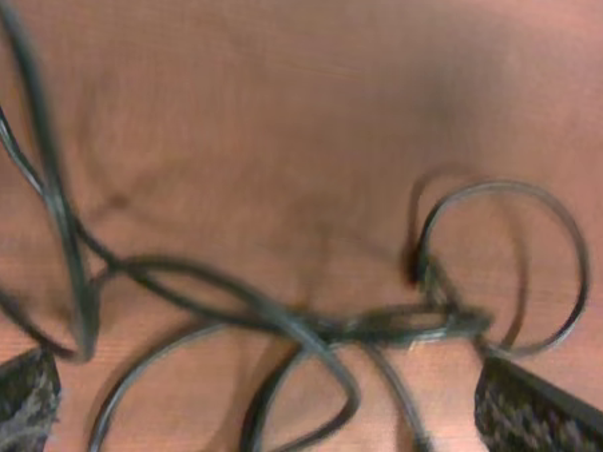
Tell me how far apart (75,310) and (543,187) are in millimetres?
349

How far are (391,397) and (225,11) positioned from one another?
0.274 m

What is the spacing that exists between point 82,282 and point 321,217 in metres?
0.144

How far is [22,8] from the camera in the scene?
0.800 ft

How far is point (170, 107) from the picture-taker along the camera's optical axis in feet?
0.857

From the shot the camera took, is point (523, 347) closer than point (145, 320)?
No

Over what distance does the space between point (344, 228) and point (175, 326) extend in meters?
0.121

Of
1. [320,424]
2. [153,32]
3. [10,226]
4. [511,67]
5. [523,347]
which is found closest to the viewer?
[10,226]

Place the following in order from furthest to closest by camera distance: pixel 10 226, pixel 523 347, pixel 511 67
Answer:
1. pixel 511 67
2. pixel 523 347
3. pixel 10 226

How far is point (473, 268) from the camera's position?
0.312 metres

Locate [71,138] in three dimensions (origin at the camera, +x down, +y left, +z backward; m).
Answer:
(-0.049, 0.129, -0.235)

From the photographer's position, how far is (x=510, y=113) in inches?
14.53

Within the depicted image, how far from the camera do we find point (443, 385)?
27.9 cm

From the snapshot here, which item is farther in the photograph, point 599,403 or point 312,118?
point 599,403

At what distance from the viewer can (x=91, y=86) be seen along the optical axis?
9.72 inches

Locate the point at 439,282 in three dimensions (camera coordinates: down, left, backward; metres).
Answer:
(0.038, -0.092, -0.298)

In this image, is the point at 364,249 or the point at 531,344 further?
the point at 531,344

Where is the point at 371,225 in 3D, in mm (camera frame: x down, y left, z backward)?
(0, -45, -291)

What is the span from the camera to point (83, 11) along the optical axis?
0.844ft

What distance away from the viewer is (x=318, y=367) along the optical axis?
252mm

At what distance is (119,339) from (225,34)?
0.674 feet

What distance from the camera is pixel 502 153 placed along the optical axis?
1.158 ft

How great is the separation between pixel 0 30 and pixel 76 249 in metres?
0.137
